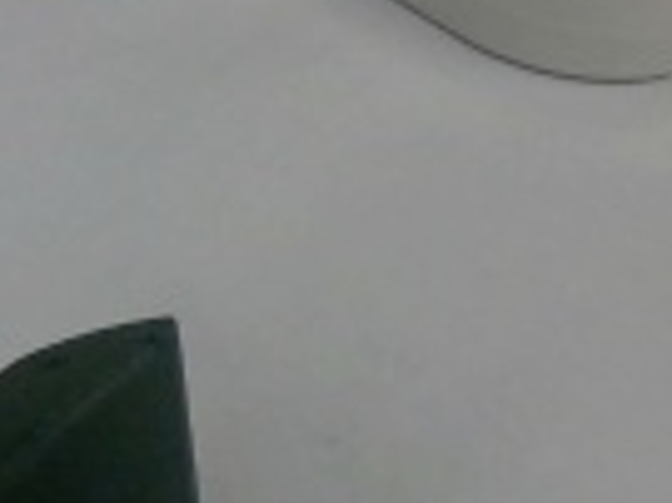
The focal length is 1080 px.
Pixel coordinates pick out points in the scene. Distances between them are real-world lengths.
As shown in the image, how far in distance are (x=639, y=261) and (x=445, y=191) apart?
4.6cm

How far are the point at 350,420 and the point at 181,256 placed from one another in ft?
0.17

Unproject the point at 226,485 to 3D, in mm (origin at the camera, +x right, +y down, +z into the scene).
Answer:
(-17, 39, 191)

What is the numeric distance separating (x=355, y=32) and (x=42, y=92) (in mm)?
75

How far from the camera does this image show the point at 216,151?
250 millimetres

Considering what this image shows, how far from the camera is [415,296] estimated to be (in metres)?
0.22

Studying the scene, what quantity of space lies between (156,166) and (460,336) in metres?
0.08

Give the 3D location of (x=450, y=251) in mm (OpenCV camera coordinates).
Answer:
(25, 0, 231)

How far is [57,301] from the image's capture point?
0.22m

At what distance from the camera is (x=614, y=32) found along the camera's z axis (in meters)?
0.26

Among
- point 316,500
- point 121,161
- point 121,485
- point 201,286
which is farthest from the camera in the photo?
point 121,161

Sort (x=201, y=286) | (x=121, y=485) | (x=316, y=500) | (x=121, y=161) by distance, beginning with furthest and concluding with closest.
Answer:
(x=121, y=161) > (x=201, y=286) > (x=316, y=500) > (x=121, y=485)

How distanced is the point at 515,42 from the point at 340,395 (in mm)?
112

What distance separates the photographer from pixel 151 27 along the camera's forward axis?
0.915 feet

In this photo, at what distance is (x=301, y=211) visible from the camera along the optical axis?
0.780 feet

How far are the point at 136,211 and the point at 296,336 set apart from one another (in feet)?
0.15

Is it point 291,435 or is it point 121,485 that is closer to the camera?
point 121,485

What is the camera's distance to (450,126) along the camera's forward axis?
0.26 metres

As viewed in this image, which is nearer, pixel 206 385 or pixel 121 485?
pixel 121 485

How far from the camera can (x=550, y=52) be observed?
0.27 meters

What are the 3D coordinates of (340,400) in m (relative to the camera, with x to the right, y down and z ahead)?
(0.002, 0.027, 0.204)

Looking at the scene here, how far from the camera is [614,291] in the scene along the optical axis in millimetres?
226

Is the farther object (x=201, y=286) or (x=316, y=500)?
(x=201, y=286)
